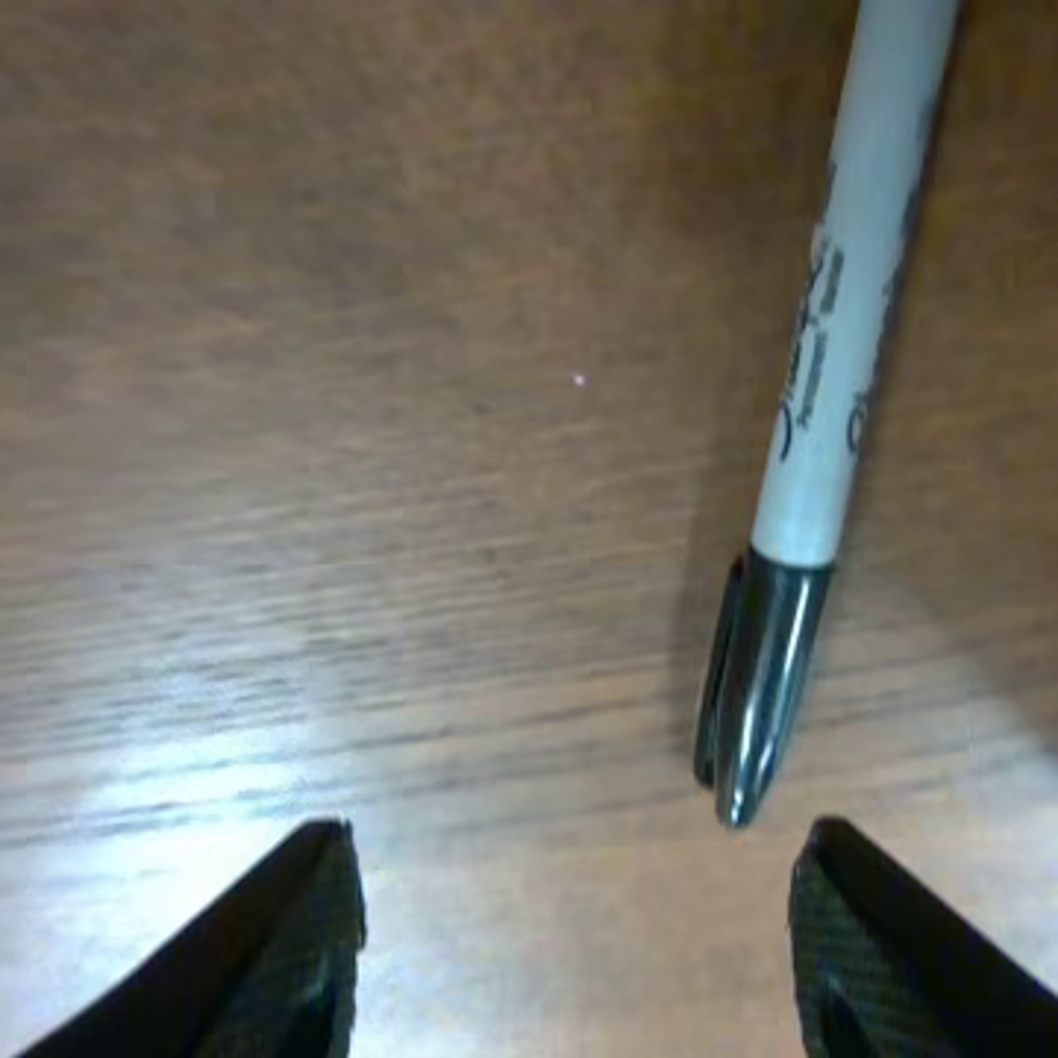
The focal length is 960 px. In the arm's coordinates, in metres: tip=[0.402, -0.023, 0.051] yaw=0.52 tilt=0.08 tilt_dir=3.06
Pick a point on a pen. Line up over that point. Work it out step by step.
Pen: at (756, 656)
Spot straight below the gripper: (614, 590)
Error right in the image ≈ 0.022 m
Error up in the image ≈ -0.007 m
Image right, in the arm's axes = (cos(yaw), sin(yaw)) = (cos(0.52), sin(0.52)) = (0.868, 0.497)
Image up, in the arm's axes = (-sin(yaw), cos(yaw)) = (-0.497, 0.868)
Move = error right × image right + error up × image up = 0.022 × (0.868, 0.497) + (-0.007) × (-0.497, 0.868) = (0.023, 0.005) m
New position = tip + move = (0.402, -0.023) + (0.023, 0.005) = (0.425, -0.018) m
Length of the move = √(0.023² + 0.005²) = 0.024 m
Lined up before moving (within 0.02 m)? 0.024 ≥ 0.02, so no
